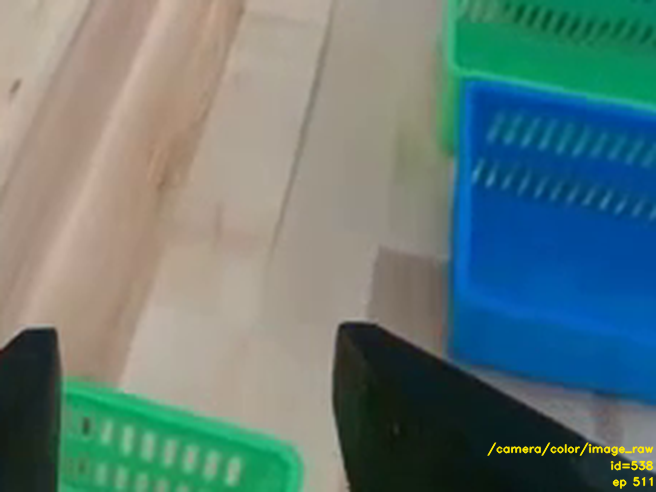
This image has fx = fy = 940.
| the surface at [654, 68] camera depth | 54 cm |
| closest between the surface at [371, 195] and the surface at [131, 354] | the surface at [131, 354] |
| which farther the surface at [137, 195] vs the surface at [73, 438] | the surface at [137, 195] |
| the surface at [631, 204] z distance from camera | 46 cm |
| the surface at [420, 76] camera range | 49 cm |
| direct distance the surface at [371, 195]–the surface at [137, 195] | 11 cm |
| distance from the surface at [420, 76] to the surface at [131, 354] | 22 cm |
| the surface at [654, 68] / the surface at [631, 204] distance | 11 cm |
